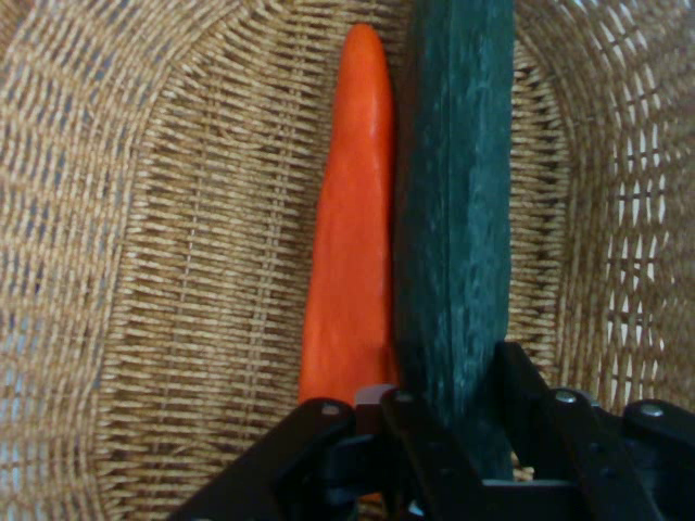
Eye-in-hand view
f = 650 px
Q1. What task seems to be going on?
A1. Picking up or placing vegetables.

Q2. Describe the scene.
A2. A woven, tan basket fills the view, with an orange carrot and a dark green cucumber lying side by side inside it. Black gripper fingers reach in from the bottom edge, close to the lower ends of the vegetables.

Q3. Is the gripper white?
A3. No, it's mostly black.

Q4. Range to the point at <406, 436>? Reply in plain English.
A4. About 0.117 metres.

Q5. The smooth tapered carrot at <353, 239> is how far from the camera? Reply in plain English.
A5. Its depth is about 0.212 metres.

